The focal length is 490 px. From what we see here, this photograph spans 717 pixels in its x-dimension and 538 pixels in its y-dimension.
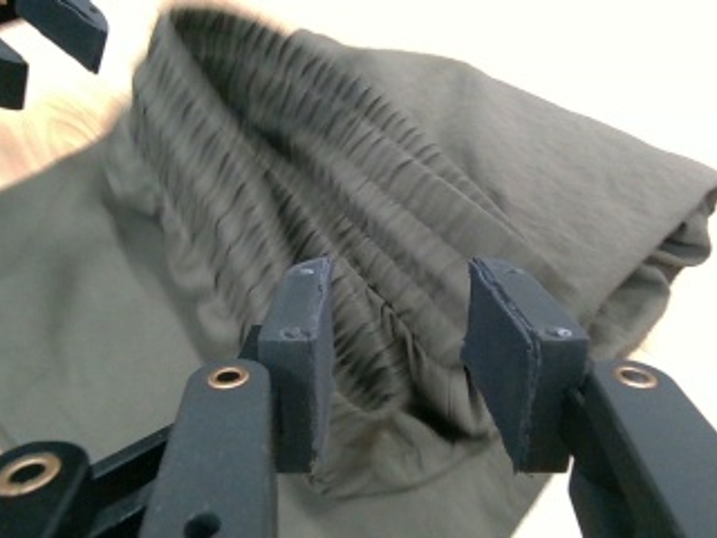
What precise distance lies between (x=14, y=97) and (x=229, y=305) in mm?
111

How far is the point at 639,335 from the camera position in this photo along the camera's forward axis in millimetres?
192

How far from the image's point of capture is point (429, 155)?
20.2 centimetres

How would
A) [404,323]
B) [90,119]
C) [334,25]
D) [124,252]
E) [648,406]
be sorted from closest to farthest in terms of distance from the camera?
[648,406] → [404,323] → [124,252] → [90,119] → [334,25]

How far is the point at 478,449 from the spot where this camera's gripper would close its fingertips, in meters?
0.092

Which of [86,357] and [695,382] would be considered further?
[86,357]

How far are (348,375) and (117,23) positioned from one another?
15.87 inches

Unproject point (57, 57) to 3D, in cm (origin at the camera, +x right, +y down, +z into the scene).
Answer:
(-24.3, -17.1, 39.1)

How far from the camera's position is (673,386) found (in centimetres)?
6.6

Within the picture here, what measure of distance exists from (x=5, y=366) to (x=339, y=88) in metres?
0.190

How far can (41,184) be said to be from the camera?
11.09 inches

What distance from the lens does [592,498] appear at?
0.220 ft

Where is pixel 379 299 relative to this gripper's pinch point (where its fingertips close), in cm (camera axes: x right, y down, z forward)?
(-0.1, 0.5, 8.0)

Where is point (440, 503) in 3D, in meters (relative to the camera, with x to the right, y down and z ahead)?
(0.028, 0.080, 0.166)

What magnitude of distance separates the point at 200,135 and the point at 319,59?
6.5cm

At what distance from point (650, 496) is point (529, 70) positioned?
1.072 ft

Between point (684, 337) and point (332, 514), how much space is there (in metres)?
0.154

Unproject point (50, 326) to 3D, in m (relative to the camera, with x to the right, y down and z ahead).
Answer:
(-0.140, 0.026, 0.222)

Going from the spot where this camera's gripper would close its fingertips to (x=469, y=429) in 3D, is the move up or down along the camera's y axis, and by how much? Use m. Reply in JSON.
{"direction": "down", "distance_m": 0.051}

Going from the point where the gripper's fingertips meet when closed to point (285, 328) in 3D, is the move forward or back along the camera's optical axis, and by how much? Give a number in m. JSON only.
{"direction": "back", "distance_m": 0.036}

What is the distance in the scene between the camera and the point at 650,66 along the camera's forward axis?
31.7 centimetres

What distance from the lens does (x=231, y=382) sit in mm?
71

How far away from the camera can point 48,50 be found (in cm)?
39.9

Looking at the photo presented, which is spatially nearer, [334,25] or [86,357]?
[86,357]

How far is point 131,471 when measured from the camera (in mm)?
64

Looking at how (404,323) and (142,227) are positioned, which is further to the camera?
(142,227)

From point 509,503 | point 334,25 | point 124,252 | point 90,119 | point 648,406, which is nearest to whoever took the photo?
point 648,406
